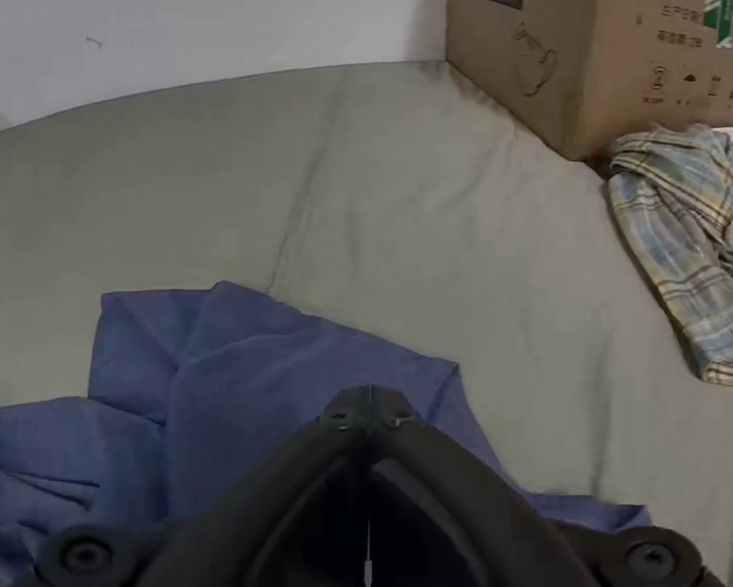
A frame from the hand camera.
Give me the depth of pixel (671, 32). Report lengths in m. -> 0.407
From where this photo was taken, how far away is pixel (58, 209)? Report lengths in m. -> 0.486
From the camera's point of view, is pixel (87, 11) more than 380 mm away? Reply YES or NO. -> YES
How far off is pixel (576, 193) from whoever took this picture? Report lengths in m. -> 0.477
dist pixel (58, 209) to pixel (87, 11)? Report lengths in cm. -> 64.6
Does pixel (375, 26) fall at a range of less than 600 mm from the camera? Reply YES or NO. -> NO
